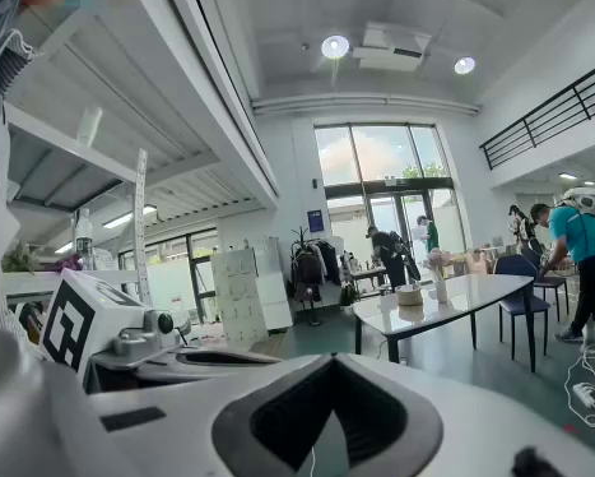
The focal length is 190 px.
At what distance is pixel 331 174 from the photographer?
14.899 feet

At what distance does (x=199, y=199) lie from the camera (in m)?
3.77

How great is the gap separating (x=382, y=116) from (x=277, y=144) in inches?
114.19

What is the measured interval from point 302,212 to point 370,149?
99.09 inches

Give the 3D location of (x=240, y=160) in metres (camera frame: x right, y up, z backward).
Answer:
(-0.692, 0.927, -2.241)

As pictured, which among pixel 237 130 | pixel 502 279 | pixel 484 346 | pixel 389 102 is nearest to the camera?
pixel 502 279

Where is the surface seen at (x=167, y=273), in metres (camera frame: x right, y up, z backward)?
(-3.426, -0.837, -4.659)

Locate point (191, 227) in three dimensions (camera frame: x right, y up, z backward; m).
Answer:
(-2.600, 0.294, -4.590)

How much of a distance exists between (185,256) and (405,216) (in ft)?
18.45

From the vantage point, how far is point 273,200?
3888mm

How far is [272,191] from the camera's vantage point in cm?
388.5

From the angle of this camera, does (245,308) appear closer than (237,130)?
No

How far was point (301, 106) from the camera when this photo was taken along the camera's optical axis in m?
4.28

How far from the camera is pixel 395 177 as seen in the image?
172.15 inches

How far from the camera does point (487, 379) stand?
2.568 ft

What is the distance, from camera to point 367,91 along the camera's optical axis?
4110mm

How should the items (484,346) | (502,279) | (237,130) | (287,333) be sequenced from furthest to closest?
(287,333) → (237,130) → (484,346) → (502,279)

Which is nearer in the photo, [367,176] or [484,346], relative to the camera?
[484,346]

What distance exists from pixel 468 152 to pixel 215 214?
6936mm

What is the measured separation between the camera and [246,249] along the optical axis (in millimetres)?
3768

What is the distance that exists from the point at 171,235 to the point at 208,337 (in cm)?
268.2

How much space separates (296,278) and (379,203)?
2736mm

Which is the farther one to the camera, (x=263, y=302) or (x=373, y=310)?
(x=263, y=302)
